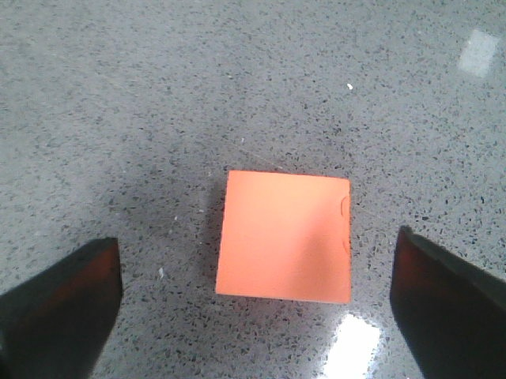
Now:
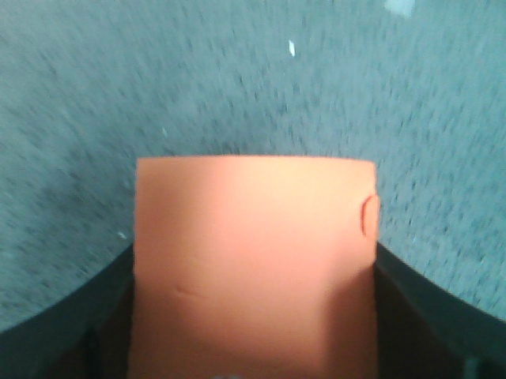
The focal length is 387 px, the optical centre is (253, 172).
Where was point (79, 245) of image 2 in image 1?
[170, 215]
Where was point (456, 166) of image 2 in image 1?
[488, 192]
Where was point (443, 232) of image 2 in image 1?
[472, 247]
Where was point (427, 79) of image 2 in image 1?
[465, 118]
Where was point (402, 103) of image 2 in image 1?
[441, 136]
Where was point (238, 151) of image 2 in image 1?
[298, 160]
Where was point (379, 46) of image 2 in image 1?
[424, 90]
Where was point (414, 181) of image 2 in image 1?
[448, 200]
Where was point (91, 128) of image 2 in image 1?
[189, 131]
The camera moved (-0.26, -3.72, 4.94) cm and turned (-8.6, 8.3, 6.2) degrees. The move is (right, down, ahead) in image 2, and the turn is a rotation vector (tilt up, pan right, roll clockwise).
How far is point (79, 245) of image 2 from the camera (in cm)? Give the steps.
Same point in image 1: (170, 215)
Lens distortion: small
Without the rotation = (170, 215) rotated by (8.6, -8.3, -6.2) degrees = (112, 169)
Shift in y = 169 - 245 = -76 px
Pixels from centre = 169 - 172 = -3 px
Depth = (focal length × move down - pixels from centre × move ahead) / shift = (387 × (-3.72) - (-3) × 4.94) / (-76) = (-1439.64 - (-14.82)) / (-76) = -1424.82 / (-76) = 18.7 cm
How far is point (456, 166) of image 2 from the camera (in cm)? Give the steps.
Same point in image 1: (488, 192)
Lens distortion: small
Without the rotation = (488, 192) rotated by (8.6, -8.3, -6.2) degrees = (416, 113)
Shift in y = 113 - 166 = -53 px
Pixels from centre = 113 - 172 = -59 px
Depth = (focal length × move down - pixels from centre × move ahead) / shift = (387 × (-3.72) - (-59) × 4.94) / (-53) = (-1439.64 - (-291.46)) / (-53) = -1148.18 / (-53) = 21.7 cm
